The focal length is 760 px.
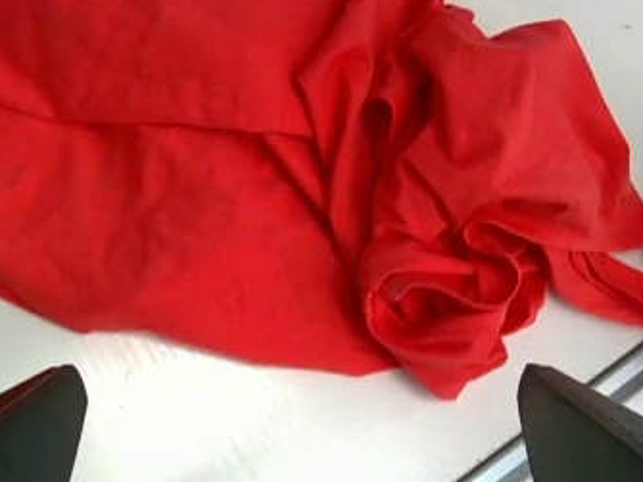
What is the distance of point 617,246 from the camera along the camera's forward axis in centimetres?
47.5

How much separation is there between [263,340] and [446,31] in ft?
0.615

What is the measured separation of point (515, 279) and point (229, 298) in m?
0.149

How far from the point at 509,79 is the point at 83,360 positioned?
0.256m

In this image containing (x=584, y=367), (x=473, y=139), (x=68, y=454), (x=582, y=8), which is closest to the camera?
(x=68, y=454)

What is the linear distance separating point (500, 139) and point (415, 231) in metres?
0.062

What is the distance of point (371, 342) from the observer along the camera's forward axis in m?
0.408

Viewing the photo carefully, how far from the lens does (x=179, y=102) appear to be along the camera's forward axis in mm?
384

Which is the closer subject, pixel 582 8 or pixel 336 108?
pixel 336 108

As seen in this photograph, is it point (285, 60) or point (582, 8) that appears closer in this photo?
point (285, 60)

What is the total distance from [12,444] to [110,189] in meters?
0.287

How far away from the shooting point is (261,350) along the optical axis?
0.390 m

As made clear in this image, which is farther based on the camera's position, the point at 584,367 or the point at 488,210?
the point at 584,367

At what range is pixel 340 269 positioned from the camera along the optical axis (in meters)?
0.407

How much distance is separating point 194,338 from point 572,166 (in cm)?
22.5

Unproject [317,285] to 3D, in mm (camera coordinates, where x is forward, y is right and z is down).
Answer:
(402, -2, 24)

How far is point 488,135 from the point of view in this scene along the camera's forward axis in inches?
14.84

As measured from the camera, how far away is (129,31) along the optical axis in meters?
0.375

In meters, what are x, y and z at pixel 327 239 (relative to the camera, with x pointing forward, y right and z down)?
(0.408, 0.003, -0.001)

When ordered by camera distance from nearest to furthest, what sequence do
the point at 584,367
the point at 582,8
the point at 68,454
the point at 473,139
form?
the point at 68,454
the point at 473,139
the point at 584,367
the point at 582,8

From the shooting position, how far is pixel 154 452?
1.209ft

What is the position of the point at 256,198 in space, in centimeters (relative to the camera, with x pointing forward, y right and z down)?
(39.7, -3.4, -2.2)

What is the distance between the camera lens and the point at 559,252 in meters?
0.437
